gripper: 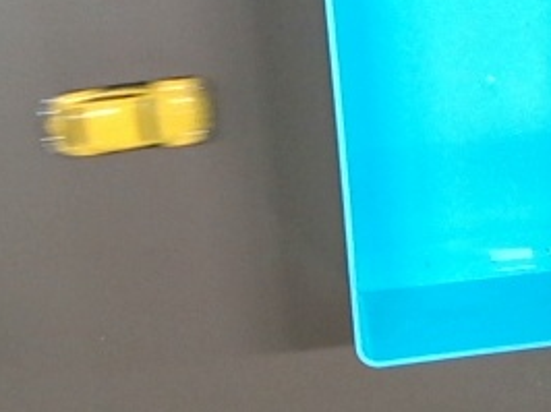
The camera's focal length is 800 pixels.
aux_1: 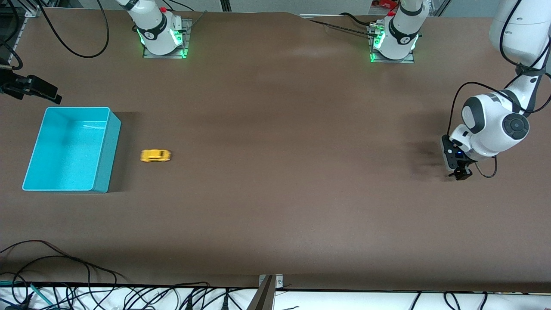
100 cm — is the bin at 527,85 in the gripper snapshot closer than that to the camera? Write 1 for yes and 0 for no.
1
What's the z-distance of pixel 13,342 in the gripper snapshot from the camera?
61.7 cm
